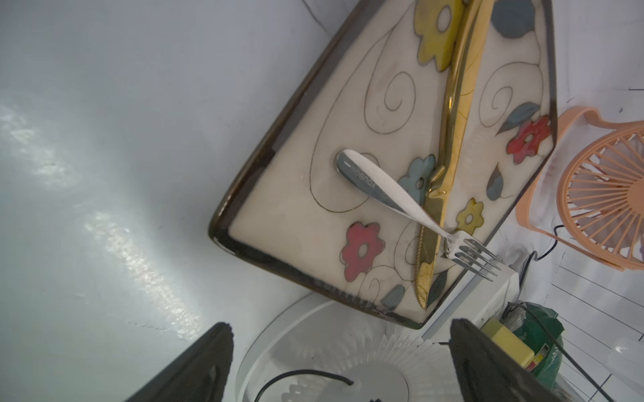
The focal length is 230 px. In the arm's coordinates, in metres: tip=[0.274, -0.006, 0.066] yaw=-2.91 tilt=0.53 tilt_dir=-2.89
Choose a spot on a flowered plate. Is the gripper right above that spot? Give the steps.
Flowered plate: at (293, 221)
Spot straight below the gripper: (294, 272)
Gap right in the image ≈ 0.003 m
Gap up in the image ≈ 0.028 m
Image right, in the arm's axes = (cos(yaw), sin(yaw)) = (cos(-2.91), sin(-2.91)) = (-0.973, -0.230)
Image up, in the arm's axes = (-sin(yaw), cos(yaw)) = (0.230, -0.973)
Move = gap right · image right + gap up · image up = 0.003 · (-0.973, -0.230) + 0.028 · (0.230, -0.973) = (0.004, -0.028) m
Goal = tip + move = (0.274, -0.006) + (0.004, -0.028) = (0.278, -0.034) m
Distance to move = √(0.004² + (-0.028)²) = 0.028 m
Lined up (within 0.02 m)? 0.028 ≥ 0.02, so no
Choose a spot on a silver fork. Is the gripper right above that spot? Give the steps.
Silver fork: at (464, 249)
Spot straight below the gripper: (294, 272)
Gap right in the image ≈ 0.153 m
Gap up in the image ≈ -0.037 m, ignoring height (the point only appears above the landing spot because of the viewpoint)
Image right, in the arm's axes = (cos(yaw), sin(yaw)) = (cos(-2.91), sin(-2.91)) = (-0.973, -0.230)
Image up, in the arm's axes = (-sin(yaw), cos(yaw)) = (0.230, -0.973)
Move = gap right · image right + gap up · image up = 0.153 · (-0.973, -0.230) + (-0.037) · (0.230, -0.973) = (-0.157, 0.001) m
Goal = tip + move = (0.274, -0.006) + (-0.157, 0.001) = (0.117, -0.005) m
Distance to move = √((-0.157)² + 0.001²) = 0.157 m
Lined up (within 0.02 m)? 0.157 ≥ 0.02, so no
